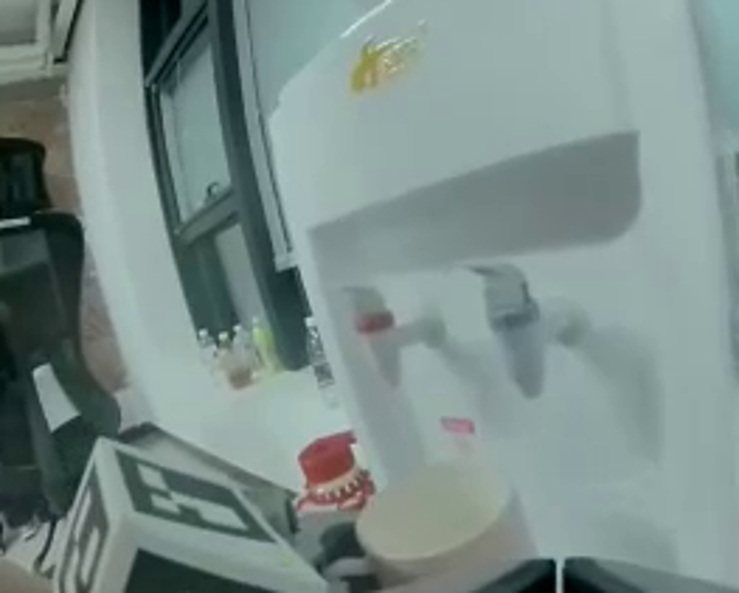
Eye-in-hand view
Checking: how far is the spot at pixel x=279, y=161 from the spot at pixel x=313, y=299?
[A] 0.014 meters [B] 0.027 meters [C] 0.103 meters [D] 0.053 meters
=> C
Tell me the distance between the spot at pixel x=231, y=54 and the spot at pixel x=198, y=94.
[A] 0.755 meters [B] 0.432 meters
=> B
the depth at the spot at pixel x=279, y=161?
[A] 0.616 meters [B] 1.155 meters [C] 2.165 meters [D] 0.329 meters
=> D
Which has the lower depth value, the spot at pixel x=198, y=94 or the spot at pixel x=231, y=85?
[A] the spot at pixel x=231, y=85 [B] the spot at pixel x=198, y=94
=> A
